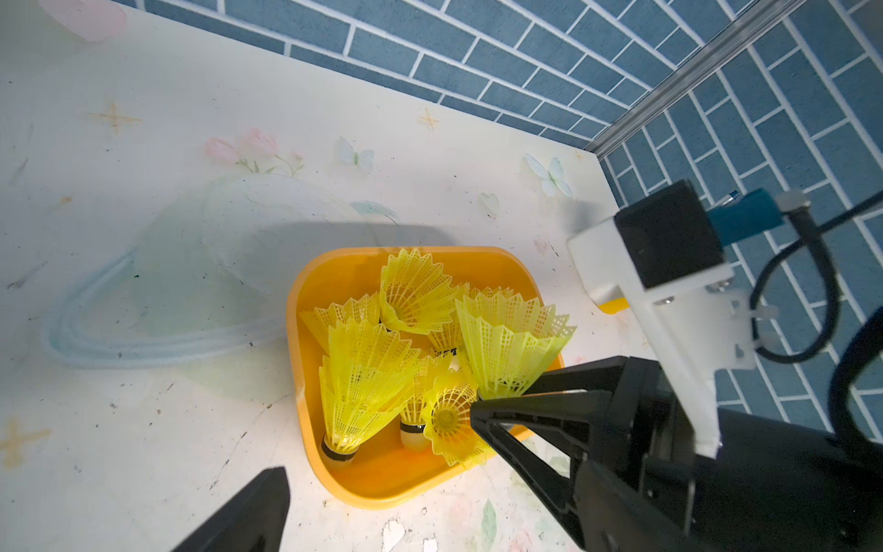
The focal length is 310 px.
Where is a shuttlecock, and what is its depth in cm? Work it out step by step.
Pixel: (516, 336)
Edge pixels: (466, 351), (575, 329)
Size in pixels = sqrt((575 - 466)^2 + (351 - 329)^2) = 111 px
Physical size ≈ 6.9 cm
Distance from the camera = focal length * physical size / size in pixels = 310 * 6.9 / 111 = 19.3 cm
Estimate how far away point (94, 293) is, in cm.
20.4
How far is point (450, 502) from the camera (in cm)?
27.7
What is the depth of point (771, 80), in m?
0.486
